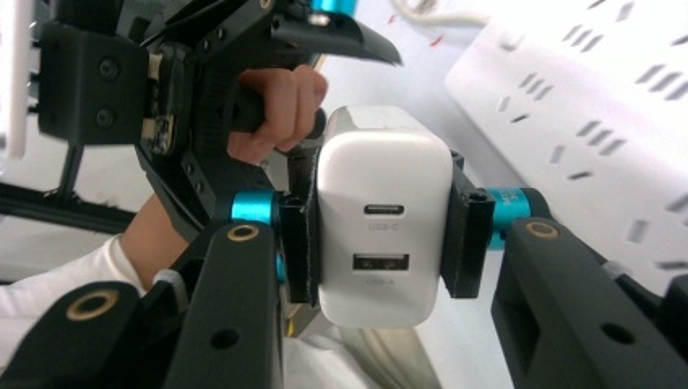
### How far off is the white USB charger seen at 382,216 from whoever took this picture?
0.088m

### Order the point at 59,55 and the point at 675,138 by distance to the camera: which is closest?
the point at 675,138

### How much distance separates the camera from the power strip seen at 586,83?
0.143m

